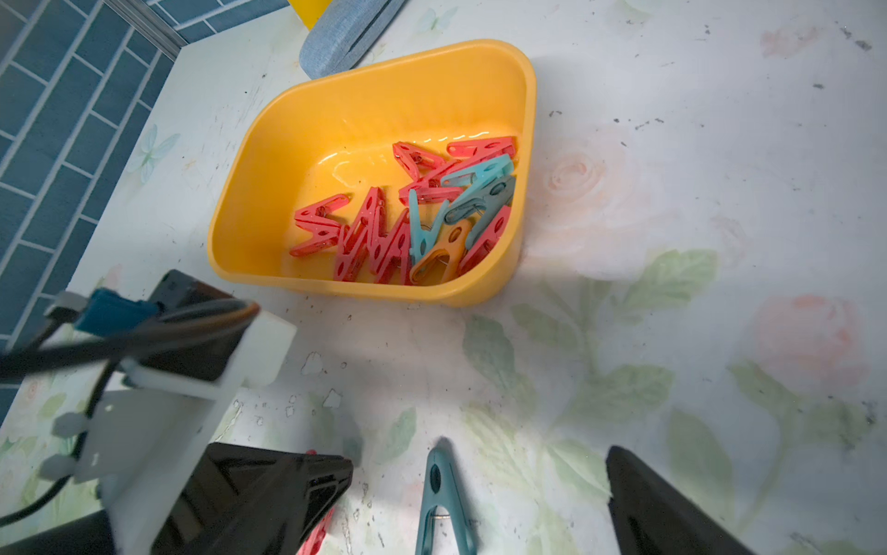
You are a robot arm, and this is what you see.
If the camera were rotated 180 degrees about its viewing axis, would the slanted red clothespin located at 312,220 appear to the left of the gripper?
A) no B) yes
A
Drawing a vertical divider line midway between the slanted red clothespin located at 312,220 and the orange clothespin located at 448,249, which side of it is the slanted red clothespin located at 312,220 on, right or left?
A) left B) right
A
